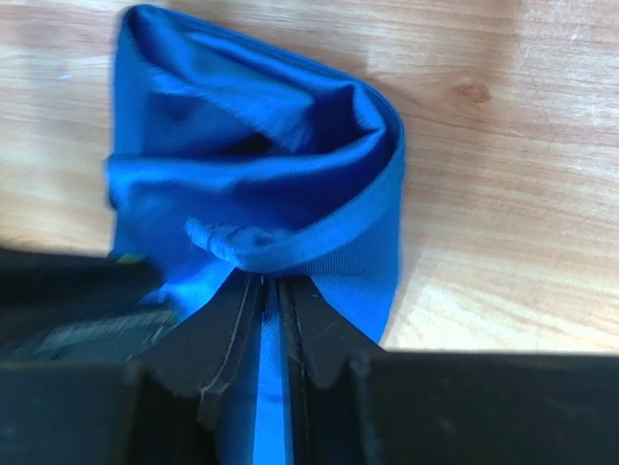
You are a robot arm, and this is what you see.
Q: Tell me the distance between the camera and the cloth located at (x=257, y=165).
A. 143 millimeters B. 78 millimeters C. 262 millimeters D. 42 millimeters
A: A
Q: Need to know how much deeper the spot at pixel (x=590, y=97) is than the spot at pixel (x=224, y=353).
A. 50 millimeters B. 141 millimeters C. 84 millimeters D. 237 millimeters
A: A
Q: How far off is the cloth located at (x=257, y=165) from the spot at pixel (x=457, y=302)?
A. 79 millimeters B. 160 millimeters C. 326 millimeters D. 665 millimeters
A: A
Q: Identify whichever of the spot at pixel (x=224, y=5) and the spot at pixel (x=246, y=353) lies farther from the camera.
A. the spot at pixel (x=224, y=5) B. the spot at pixel (x=246, y=353)
A: A
Q: Which is nearer to the camera, would you say: the spot at pixel (x=457, y=302) or the spot at pixel (x=241, y=367)?
A. the spot at pixel (x=241, y=367) B. the spot at pixel (x=457, y=302)
A: A
